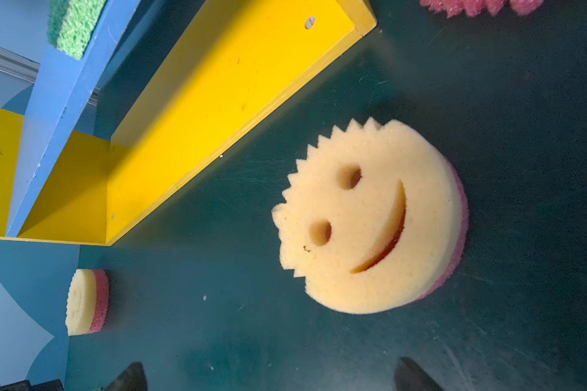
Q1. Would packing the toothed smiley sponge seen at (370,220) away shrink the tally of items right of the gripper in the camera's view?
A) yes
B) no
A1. A)

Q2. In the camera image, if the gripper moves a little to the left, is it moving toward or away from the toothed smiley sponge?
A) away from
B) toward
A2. A)

